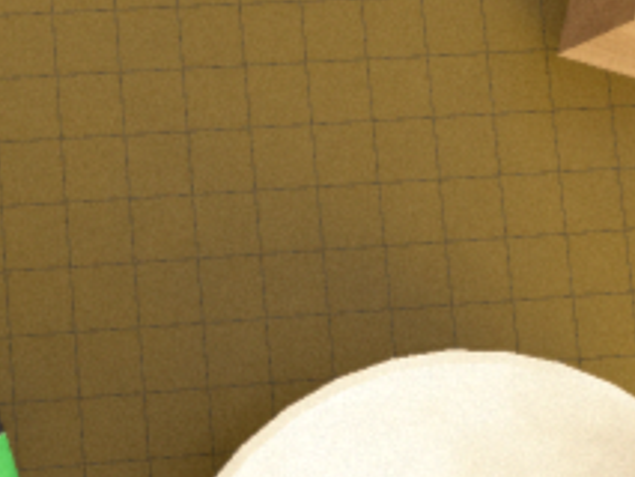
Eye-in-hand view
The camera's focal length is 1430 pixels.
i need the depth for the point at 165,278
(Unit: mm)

The depth is 377 millimetres.

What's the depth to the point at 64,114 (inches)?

About 14.7 inches from the camera.

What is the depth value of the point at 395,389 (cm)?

I'd say 36.2 centimetres.

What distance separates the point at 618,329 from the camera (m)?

I'd estimate 0.408 metres.

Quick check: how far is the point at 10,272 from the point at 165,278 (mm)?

roughly 41 millimetres

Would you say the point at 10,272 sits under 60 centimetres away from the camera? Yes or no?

yes

